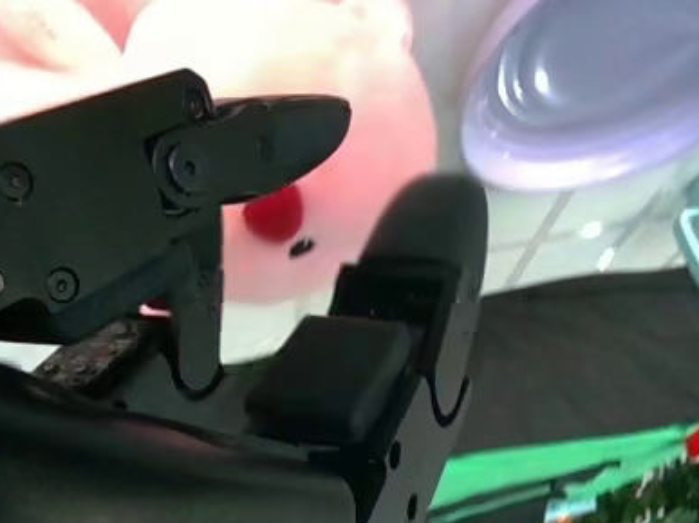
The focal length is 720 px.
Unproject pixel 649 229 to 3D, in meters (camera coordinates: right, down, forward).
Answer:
(0.244, -0.026, 0.575)

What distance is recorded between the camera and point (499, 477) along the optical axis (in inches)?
40.97

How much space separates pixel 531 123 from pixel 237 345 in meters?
0.28

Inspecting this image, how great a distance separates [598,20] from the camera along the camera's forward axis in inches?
13.02

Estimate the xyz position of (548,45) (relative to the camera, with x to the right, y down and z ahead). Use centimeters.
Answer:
(9.3, -10.0, 33.6)

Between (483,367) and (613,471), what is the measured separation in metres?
0.51

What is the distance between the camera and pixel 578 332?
983 millimetres

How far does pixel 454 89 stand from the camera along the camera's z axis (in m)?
0.35

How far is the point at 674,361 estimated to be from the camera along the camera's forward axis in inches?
39.89

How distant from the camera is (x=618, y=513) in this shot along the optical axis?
4.32 metres

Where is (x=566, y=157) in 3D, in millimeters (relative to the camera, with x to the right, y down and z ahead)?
(126, -60, 415)

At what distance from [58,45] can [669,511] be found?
487.7cm

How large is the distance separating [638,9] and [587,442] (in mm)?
750

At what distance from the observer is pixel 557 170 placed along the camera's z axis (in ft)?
1.37

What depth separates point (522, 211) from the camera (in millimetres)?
485

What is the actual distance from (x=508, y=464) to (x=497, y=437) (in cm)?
10.1

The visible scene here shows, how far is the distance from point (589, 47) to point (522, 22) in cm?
5.5

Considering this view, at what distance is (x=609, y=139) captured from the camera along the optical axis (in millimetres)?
414
